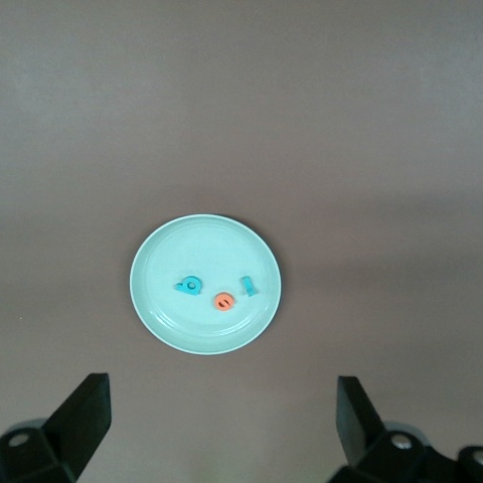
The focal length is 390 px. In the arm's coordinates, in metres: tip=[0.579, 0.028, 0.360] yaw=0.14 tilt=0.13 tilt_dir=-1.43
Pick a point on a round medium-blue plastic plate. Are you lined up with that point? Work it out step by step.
Round medium-blue plastic plate: at (213, 249)
Going straight down, the gripper lands at: (241, 225)
Offset right in the picture ≈ -0.037 m
Offset up in the picture ≈ -0.035 m
Picture right, in the arm's axes = (cos(yaw), sin(yaw)) = (cos(0.14), sin(0.14)) = (0.990, 0.140)
Picture up, in the arm's axes = (-sin(yaw), cos(yaw)) = (-0.140, 0.990)
Move = offset right × picture right + offset up × picture up = -0.037 × (0.990, 0.140) + (-0.035) × (-0.140, 0.990) = (-0.032, -0.040) m
New position = tip + move = (0.579, 0.028) + (-0.032, -0.040) = (0.547, -0.012) m
Distance to move = √((-0.032)² + (-0.040)²) = 0.051 m
Lined up (within 0.02 m)? 0.051 ≥ 0.02, so no
